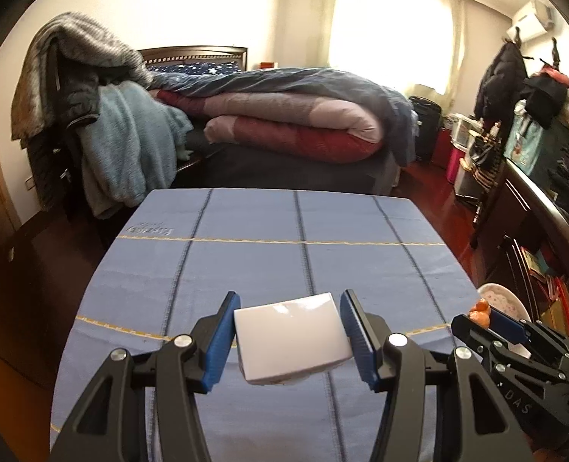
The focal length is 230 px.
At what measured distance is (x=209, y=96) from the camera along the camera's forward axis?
2.235 ft

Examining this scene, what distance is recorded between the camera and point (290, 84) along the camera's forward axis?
54.3 centimetres

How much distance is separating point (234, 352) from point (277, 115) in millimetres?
573

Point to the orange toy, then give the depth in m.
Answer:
[480,311], 0.130 m

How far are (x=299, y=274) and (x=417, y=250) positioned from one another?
206 millimetres

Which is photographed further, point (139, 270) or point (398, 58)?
point (398, 58)

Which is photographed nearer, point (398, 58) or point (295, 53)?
point (398, 58)

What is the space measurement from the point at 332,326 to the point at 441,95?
315.7 centimetres

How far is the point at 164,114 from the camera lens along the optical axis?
1.849 ft

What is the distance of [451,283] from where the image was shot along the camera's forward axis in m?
0.280

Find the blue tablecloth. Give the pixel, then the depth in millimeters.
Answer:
(253, 265), 296 millimeters

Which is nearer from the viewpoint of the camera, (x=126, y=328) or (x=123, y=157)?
(x=126, y=328)

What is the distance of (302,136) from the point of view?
56.3 cm

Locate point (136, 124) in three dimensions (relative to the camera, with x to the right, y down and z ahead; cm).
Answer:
(-39.2, -28.4, 47.6)

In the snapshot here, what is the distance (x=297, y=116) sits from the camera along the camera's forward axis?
21.51 inches

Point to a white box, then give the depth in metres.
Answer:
(291,337), 0.094 metres

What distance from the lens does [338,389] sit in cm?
17.5

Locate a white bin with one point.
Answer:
(502, 299)

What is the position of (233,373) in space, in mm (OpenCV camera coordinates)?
(-49, 132, 184)

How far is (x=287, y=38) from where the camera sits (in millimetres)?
2502

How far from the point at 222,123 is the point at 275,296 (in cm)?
61.3
